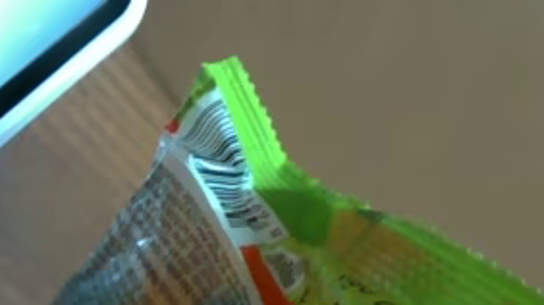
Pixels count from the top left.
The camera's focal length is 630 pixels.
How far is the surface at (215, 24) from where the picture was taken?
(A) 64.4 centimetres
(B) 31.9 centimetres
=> B
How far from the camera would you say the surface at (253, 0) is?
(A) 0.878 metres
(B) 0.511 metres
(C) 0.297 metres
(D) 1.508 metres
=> C
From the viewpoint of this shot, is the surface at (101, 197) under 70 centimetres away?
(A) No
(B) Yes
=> B
